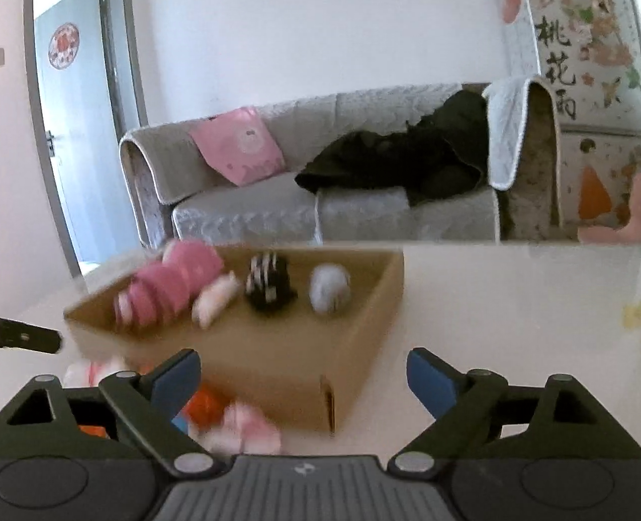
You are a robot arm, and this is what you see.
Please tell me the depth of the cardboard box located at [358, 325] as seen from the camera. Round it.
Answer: Estimated at 0.27 m.
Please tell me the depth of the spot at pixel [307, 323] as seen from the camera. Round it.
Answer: Estimated at 0.37 m.
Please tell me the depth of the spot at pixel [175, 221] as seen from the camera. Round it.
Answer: Estimated at 1.40 m.
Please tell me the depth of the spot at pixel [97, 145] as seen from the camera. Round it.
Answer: Estimated at 1.98 m.
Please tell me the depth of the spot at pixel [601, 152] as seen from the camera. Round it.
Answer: Estimated at 1.03 m.
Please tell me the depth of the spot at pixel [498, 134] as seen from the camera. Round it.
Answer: Estimated at 0.98 m.
